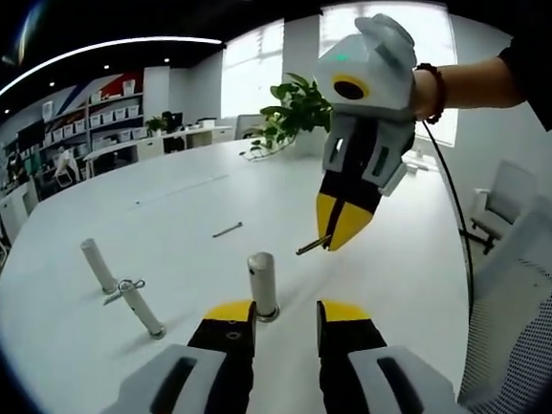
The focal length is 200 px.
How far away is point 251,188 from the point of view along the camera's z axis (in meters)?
0.450

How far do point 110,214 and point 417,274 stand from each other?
55.2 cm

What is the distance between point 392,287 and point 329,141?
6.67 inches

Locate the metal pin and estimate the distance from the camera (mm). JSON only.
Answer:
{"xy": [262, 287], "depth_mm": 143}

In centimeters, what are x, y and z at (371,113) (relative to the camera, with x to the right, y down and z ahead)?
(7.8, -7.8, 14.1)

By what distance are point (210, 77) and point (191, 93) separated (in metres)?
0.971

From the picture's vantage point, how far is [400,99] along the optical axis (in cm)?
10.8

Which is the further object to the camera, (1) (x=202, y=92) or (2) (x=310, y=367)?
(1) (x=202, y=92)

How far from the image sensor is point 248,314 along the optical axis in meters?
0.086

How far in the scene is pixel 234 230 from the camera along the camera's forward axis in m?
0.293

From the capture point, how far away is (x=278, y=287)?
19.6 cm

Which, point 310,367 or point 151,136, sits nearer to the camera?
point 310,367

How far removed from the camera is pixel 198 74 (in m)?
4.163

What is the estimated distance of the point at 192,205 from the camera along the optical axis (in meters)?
0.372

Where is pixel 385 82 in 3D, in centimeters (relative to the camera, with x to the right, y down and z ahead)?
(7.0, -8.2, 10.0)

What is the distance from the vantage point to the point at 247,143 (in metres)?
1.118

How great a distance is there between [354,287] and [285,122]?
0.684 m

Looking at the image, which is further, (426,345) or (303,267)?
(303,267)
